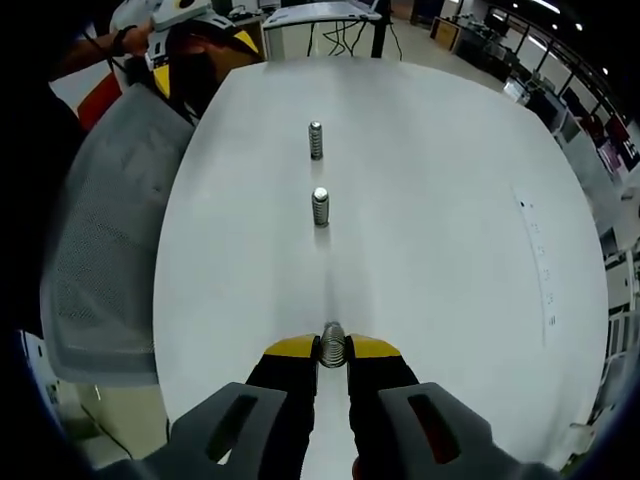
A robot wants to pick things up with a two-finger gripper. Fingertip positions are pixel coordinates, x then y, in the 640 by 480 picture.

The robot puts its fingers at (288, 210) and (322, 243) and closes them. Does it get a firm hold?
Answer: No

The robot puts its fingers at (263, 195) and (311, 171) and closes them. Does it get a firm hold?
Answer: No

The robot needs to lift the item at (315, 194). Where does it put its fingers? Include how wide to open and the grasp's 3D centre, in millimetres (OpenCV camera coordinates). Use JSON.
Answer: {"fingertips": [[302, 212], [339, 210]], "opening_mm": 36, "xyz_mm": [-7, -32, 205]}

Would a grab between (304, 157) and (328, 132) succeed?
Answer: Yes

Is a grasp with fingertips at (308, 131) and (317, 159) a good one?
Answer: Yes

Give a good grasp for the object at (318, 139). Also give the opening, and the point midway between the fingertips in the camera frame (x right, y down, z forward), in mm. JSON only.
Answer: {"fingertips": [[301, 146], [331, 142]], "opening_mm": 38, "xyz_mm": [-15, -121, 236]}

